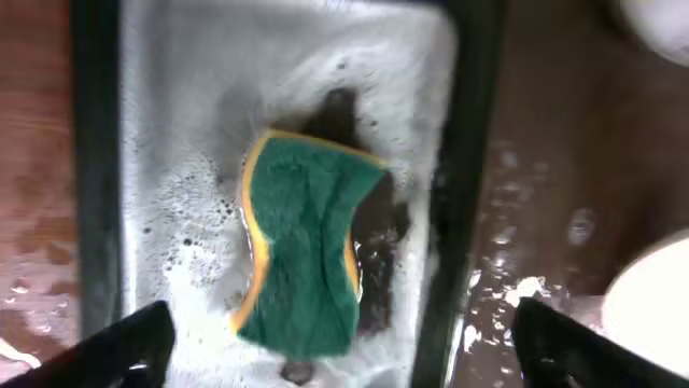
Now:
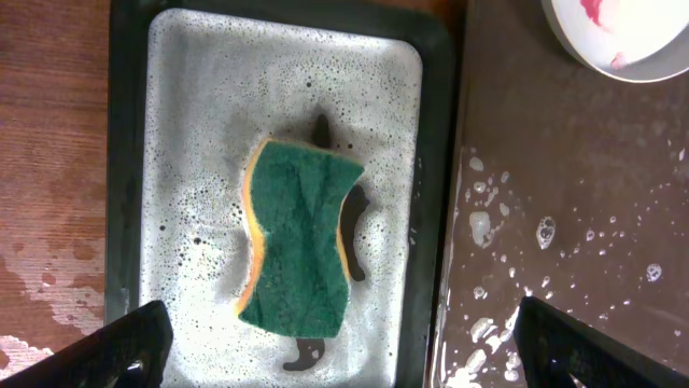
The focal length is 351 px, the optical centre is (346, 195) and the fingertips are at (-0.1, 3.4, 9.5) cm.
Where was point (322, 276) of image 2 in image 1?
[329, 289]
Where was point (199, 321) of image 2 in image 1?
[192, 333]
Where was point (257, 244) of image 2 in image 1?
[259, 251]
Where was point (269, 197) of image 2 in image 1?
[272, 202]
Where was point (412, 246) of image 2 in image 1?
[437, 256]
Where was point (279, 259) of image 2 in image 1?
[285, 270]
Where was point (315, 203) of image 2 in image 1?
[325, 209]
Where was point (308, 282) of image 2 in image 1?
[315, 297]
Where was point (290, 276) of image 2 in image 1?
[296, 290]
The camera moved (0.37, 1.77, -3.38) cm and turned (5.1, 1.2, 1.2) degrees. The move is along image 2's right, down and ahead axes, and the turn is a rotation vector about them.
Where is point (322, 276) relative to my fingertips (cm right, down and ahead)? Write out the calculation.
In image 1: (329, 289)
Lens distortion: small
Without the rotation = (329, 289) rotated by (-5.1, -1.2, -1.2) degrees = (323, 324)
Shift in y = 324 - 276 = 48 px
Pixels from centre = 324 - 195 = 129 px
Depth = (focal length · move down - pixels from centre · move ahead) / shift = (351 · 1.77 - 129 · (-3.38)) / 48 = (621.27 - (-436.02)) / 48 = 1057.29 / 48 = 22.0 cm
Right of the camera = (x - centre x) · depth / focal length = (322 - 346) · 22.0 / 351 = -1.5 cm
Down from the camera = (y - centre y) · depth / focal length = (276 - 195) · 22.0 / 351 = 5.1 cm
From the fingertips = (right, down, depth) - fingertips = (-1.5, 5.1, 22.0) - (-0.1, 3.4, 9.5) = (-1.4, 1.7, 12.5) cm
Would closing now pinch that exact spot? no
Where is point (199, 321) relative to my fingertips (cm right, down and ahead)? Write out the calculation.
In image 1: (192, 333)
Lens distortion: small
Without the rotation = (192, 333) rotated by (-5.1, -1.2, -1.2) degrees = (180, 376)
Shift in y = 376 - 321 = 55 px
Pixels from centre = 376 - 195 = 181 px
Depth = (focal length · move down - pixels from centre · move ahead) / shift = (351 · 1.77 - 181 · (-3.38)) / 55 = (621.27 - (-611.78)) / 55 = 1233.05 / 55 = 22.4 cm
Right of the camera ≈ -9.4 cm
Down from the camera ≈ 8.2 cm
From the fingertips = (right, down, depth) - fingertips = (-9.4, 8.2, 22.4) - (-0.1, 3.4, 9.5) = (-9.3, 4.8, 12.9) cm
Would closing now pinch that exact spot? no
